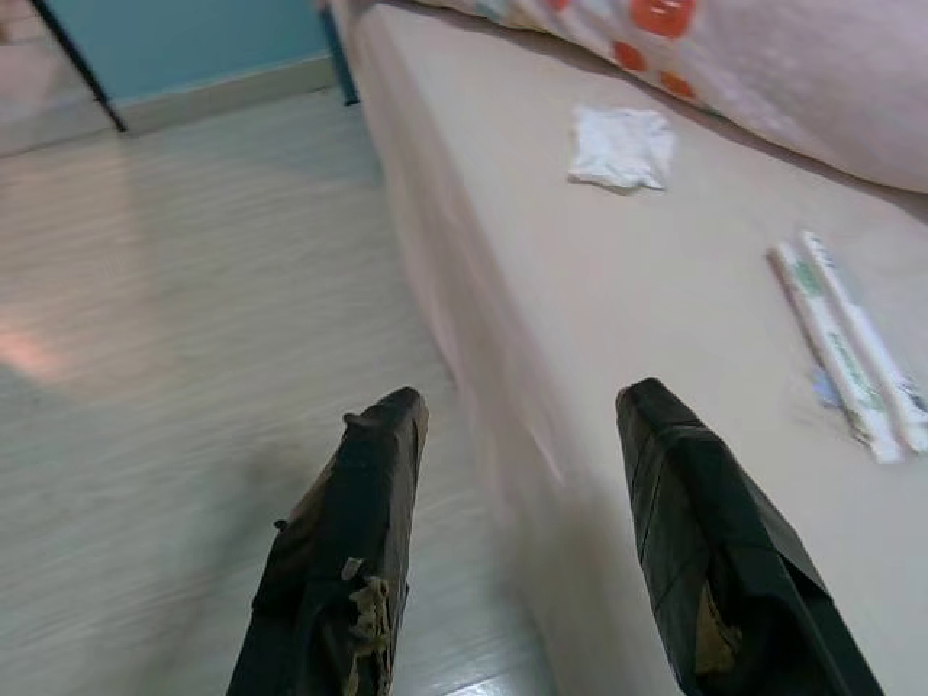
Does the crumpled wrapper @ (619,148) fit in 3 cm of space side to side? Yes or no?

No

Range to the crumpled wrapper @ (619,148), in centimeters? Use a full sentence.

From the viewpoint of this photo, the crumpled wrapper @ (619,148) is 41.4 cm away.

